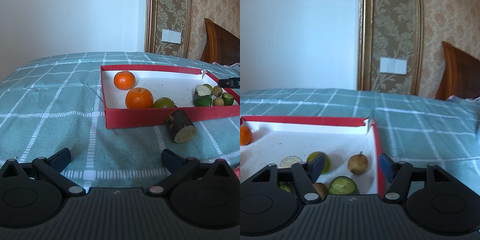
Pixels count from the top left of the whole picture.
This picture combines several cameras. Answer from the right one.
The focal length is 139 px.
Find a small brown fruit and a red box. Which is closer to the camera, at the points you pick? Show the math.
Small brown fruit: pixel (357, 164), depth ≈ 18.0 cm
Red box: pixel (302, 120), depth ≈ 26.8 cm
Depths: 18.0 < 26.8
Closer to the camera: small brown fruit
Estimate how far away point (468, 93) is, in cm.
81.8
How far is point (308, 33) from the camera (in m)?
0.65
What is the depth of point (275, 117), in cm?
27.0
